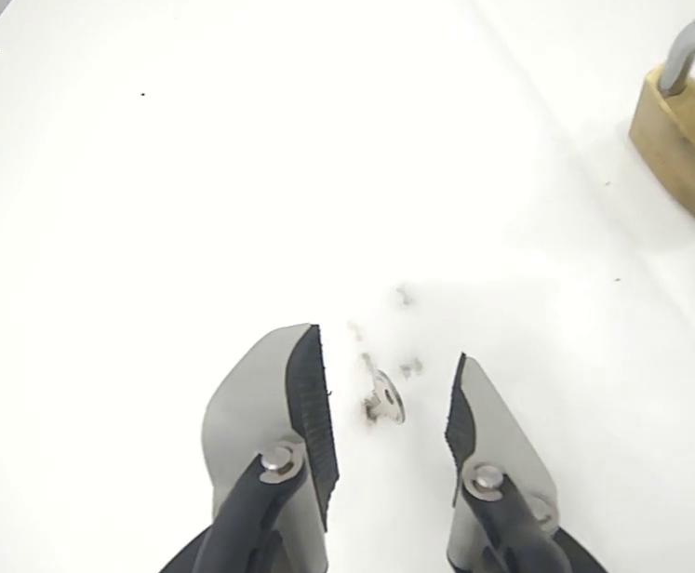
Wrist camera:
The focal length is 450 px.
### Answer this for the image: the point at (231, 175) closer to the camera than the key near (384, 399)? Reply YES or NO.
NO

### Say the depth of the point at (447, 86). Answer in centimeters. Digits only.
18.8

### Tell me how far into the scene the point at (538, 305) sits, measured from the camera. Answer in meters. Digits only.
0.154

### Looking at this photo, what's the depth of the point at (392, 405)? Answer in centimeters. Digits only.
16.8

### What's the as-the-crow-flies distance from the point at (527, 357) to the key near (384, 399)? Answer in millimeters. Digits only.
56

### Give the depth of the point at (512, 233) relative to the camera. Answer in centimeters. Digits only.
16.3

